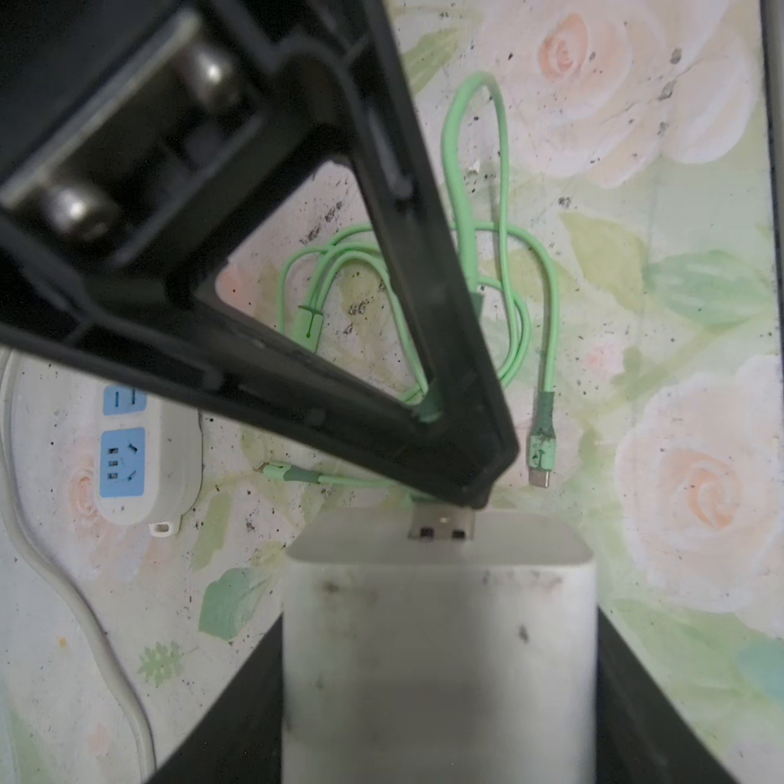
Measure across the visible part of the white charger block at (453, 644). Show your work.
Real size ~ 4.9 cm
Edges: (283, 644), (596, 644)
Size in pixels = 596 - 283 = 313 px
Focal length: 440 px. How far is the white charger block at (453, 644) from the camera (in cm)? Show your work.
Depth = focal length * real size / size in pixels = 440 * 4.9 / 313 = 6.9 cm
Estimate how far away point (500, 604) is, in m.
0.067
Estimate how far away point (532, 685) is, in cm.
6.7
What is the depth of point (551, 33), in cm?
21.1
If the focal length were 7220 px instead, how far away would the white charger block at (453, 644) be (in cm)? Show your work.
Depth = focal length * real size / size in pixels = 7220 * 4.9 / 313 = 113.0 cm
